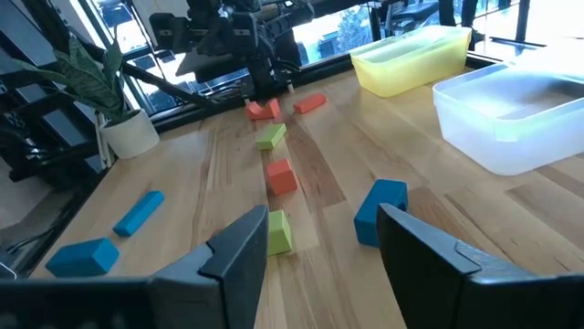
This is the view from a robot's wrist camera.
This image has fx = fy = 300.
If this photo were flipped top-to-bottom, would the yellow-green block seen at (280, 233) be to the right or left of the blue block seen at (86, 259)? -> right
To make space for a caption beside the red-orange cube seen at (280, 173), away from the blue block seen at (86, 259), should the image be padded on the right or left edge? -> right
